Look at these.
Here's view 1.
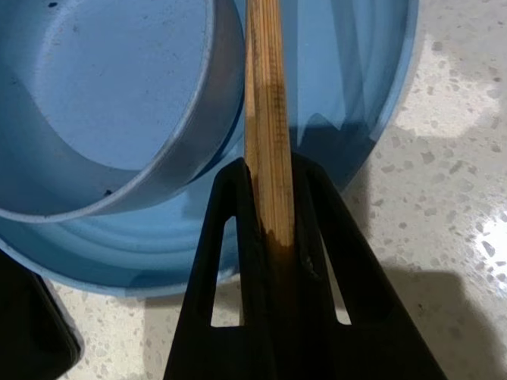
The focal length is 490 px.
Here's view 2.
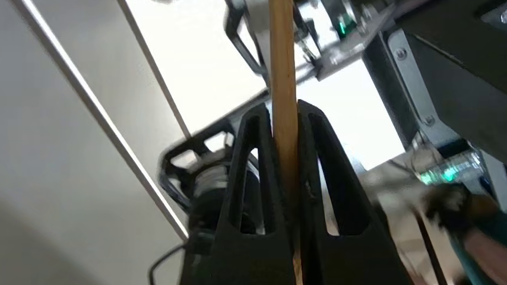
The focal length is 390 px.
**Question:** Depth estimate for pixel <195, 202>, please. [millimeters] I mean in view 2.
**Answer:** 411mm

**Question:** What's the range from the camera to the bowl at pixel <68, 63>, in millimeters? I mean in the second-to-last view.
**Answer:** 216mm

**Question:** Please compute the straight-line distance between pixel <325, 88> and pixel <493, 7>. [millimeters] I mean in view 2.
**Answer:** 163mm

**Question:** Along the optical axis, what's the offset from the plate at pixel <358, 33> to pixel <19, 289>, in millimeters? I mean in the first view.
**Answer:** 45mm

